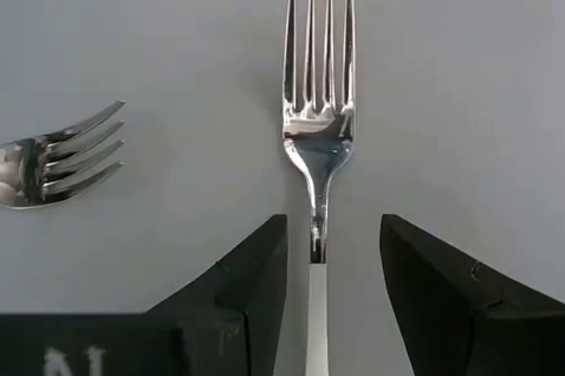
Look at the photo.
how much to move the arm left or right and up or down so it lines up with the fork near (31,173)
=> Go 9.9 centimetres to the left and 1.2 centimetres up.
Along the gripper's axis, how far is the fork near (31,173) ahead of the jaws?
=> 1.7 centimetres ahead.
